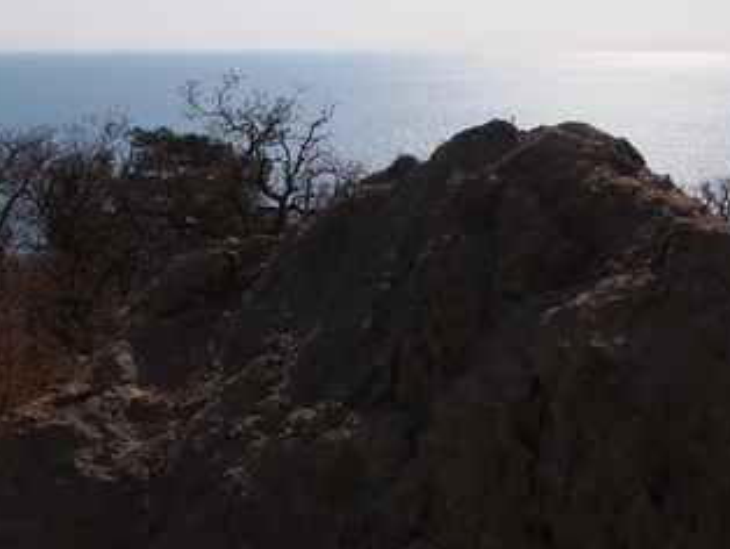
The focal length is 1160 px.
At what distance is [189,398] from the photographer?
26.7 ft

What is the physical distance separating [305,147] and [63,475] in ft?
57.2

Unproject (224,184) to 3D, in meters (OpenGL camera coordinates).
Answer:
(-2.97, 1.88, -24.62)

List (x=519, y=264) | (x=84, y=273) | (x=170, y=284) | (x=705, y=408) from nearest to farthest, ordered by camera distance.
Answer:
(x=705, y=408), (x=519, y=264), (x=170, y=284), (x=84, y=273)

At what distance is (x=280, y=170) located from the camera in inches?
1070

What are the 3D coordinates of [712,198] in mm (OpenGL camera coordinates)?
(11154, 2416, -37100)

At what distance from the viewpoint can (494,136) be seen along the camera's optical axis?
26.5 feet

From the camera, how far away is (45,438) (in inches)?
316

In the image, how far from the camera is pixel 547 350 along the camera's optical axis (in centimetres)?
597

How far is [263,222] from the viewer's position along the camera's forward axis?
23.4 m

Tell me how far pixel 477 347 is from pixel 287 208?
17.0 metres

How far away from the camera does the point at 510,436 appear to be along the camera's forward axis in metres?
5.97

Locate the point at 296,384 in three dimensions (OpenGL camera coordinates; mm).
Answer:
(-438, -707, -7376)

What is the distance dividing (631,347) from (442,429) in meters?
1.10

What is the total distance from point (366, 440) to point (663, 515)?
5.78 feet

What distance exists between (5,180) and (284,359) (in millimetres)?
21164

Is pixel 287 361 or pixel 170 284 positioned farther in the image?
pixel 170 284

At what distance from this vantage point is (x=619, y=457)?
5560mm

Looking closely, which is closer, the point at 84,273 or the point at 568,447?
the point at 568,447

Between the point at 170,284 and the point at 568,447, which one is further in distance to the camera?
the point at 170,284

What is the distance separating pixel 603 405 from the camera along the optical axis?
5.72 meters

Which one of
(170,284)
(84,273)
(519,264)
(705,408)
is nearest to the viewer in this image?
(705,408)

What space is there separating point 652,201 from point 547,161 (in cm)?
83
